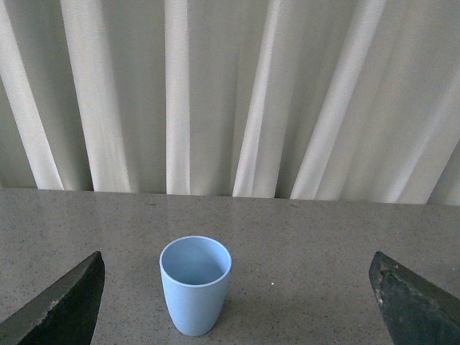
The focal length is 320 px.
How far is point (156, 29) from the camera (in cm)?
51.0
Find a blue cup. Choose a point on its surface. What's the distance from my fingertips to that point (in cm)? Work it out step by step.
Where the fingertips would meet: pixel (232, 263), depth ≈ 10.2 cm
Blue cup: pixel (196, 263), depth ≈ 39.2 cm
Forward = object depth - fingertip depth = 39.2 - 10.2 = 29.0 cm
Right of the fingertips ≈ -1.8 cm
Down from the fingertips ≈ 6.1 cm
Total distance = √(forward² + right² + down²) = √(29.0² + (-1.8)² + 6.1²) = 29.7 cm
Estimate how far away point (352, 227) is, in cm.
57.7
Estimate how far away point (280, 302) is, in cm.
42.7
